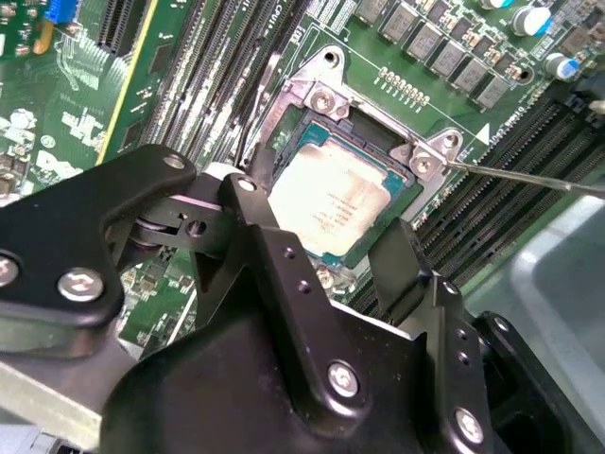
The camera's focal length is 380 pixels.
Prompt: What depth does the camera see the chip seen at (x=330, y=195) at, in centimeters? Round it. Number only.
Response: 15

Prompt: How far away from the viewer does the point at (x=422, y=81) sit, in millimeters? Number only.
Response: 135

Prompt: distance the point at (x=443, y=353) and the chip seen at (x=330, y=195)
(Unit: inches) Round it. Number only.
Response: 3

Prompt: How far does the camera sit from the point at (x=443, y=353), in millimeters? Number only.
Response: 85

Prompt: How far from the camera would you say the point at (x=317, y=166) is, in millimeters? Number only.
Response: 147

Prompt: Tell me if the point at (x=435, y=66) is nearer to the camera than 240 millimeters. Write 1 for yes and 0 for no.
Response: 1

